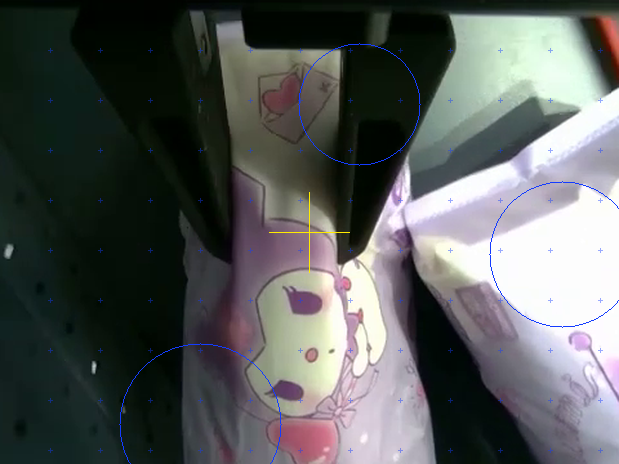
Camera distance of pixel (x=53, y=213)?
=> It's about 24.0 centimeters away.
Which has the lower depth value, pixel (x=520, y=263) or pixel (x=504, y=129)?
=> Pixel (x=520, y=263) is the nearer one.
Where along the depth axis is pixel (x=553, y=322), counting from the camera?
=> It's about 12.0 centimeters away.
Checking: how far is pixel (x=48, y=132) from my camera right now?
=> Roughly 23.3 centimeters from the viewpoint.
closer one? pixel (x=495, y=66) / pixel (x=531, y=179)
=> Pixel (x=531, y=179) sits closer.
